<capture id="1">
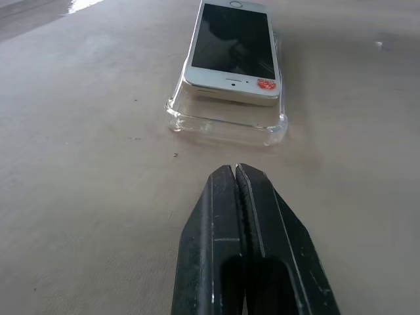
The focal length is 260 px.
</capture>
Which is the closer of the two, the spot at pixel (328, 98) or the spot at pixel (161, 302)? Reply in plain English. Comparing how far the spot at pixel (328, 98) and the spot at pixel (161, 302) are from the camera, the nearer is the spot at pixel (161, 302).
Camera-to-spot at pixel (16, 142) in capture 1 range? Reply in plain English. The photo places the spot at pixel (16, 142) in capture 1 at a depth of 114 mm.
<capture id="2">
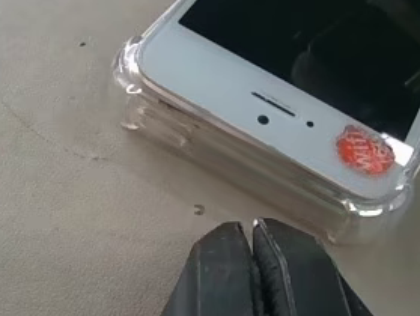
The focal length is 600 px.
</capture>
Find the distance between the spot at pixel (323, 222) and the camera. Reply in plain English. The distance between the camera and the spot at pixel (323, 222) comes out to 114 mm.
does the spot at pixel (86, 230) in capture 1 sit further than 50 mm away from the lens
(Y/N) Y
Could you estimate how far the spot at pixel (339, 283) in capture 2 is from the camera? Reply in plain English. The camera is separated from the spot at pixel (339, 283) in capture 2 by 78 mm.
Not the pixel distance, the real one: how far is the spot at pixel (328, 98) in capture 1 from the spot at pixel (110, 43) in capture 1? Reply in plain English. The estimated distance from the spot at pixel (110, 43) in capture 1 to the spot at pixel (328, 98) in capture 1 is 149 mm.
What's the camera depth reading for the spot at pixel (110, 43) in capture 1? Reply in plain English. Relative to the camera, the spot at pixel (110, 43) in capture 1 sits at a depth of 177 mm.
